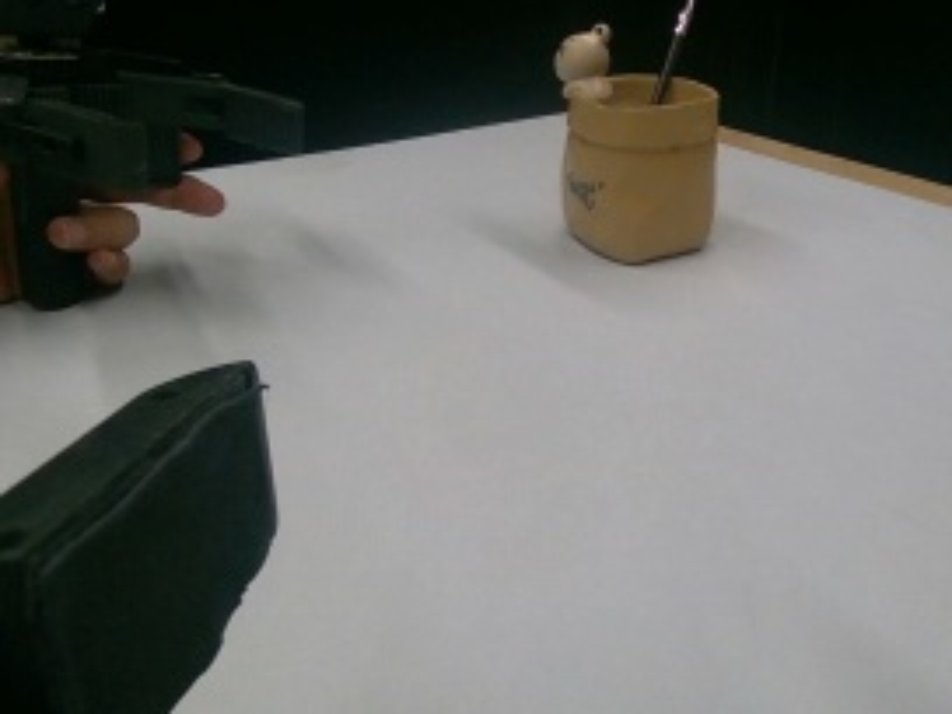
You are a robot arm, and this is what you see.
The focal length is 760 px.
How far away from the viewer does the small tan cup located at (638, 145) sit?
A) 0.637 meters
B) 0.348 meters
B) 0.348 meters

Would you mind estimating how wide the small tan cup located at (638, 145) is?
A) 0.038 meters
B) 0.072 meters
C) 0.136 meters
B) 0.072 meters

